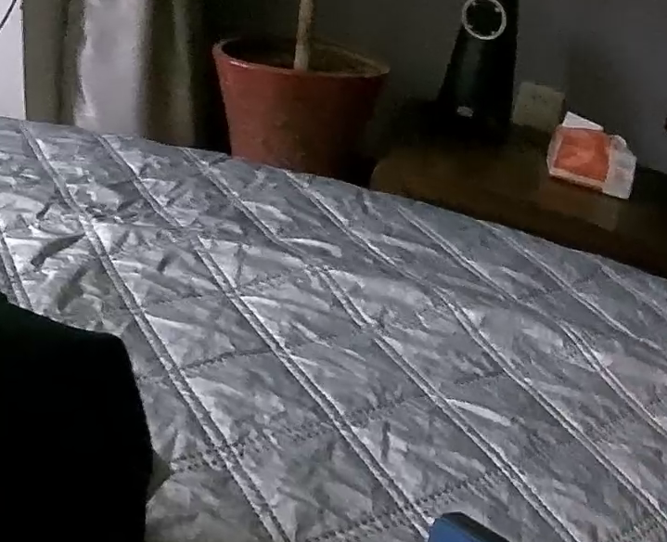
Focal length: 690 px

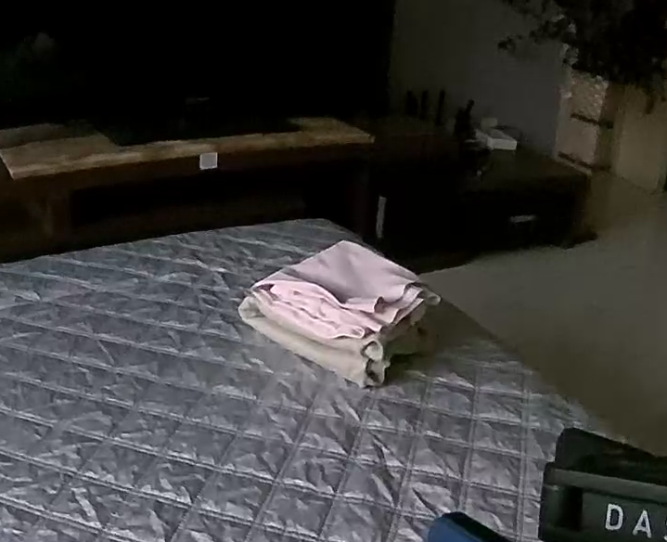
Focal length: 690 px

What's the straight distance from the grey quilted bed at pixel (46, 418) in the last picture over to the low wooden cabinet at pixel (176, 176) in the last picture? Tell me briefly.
Close to 936mm.

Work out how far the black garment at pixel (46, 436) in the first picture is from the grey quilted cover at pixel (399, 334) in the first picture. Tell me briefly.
They're about 227mm apart.

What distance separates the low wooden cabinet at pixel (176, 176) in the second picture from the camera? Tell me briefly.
Looks like 1455mm.

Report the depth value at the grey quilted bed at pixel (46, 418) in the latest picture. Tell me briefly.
Approximately 585mm.

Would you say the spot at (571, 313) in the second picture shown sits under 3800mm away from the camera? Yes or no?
Yes

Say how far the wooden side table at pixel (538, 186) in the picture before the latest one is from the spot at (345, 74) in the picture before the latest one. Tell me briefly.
About 342mm, straight-line.

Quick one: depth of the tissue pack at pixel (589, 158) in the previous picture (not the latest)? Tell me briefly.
1117mm, roughly.

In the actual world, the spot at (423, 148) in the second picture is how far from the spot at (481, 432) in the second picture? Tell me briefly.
approx 1229mm

